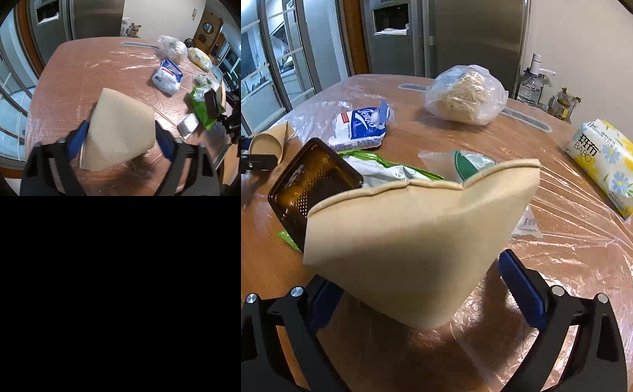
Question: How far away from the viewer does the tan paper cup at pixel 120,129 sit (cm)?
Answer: 8 cm

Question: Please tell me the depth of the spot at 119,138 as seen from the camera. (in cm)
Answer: 8 cm

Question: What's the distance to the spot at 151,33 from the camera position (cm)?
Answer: 138 cm

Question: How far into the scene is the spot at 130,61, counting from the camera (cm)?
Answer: 20 cm

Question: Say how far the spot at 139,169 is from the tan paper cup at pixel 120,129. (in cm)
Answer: 7 cm

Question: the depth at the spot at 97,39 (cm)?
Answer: 25 cm

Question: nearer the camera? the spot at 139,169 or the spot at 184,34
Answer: The spot at 139,169

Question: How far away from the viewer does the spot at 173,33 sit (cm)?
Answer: 136 cm

